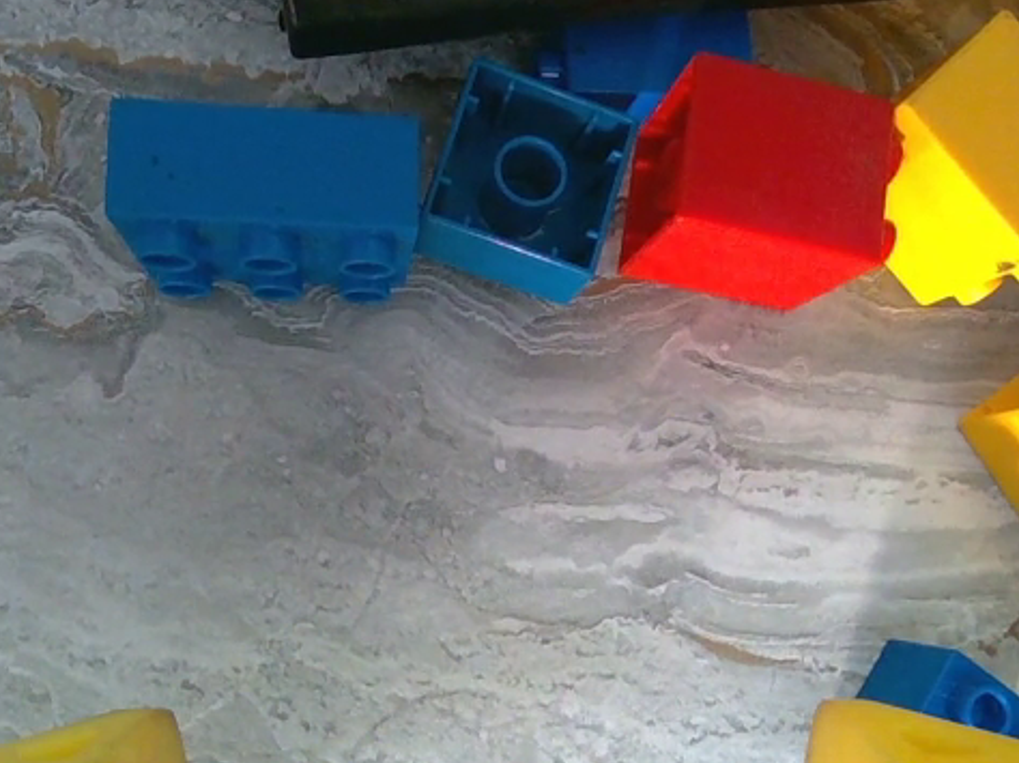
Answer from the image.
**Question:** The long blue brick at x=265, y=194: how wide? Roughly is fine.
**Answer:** That'd be about 3 cm.

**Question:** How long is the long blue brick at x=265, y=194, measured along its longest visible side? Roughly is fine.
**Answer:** Best guess, 5 cm.

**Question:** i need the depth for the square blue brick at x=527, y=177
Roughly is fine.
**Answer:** Somewhere near 15 cm.

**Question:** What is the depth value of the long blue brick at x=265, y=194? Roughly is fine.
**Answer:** 13 cm or so.

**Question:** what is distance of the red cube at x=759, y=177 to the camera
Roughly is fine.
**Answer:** Estimated at 14 cm.

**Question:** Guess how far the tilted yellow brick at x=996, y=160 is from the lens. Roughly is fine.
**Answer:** Looks like 15 cm.

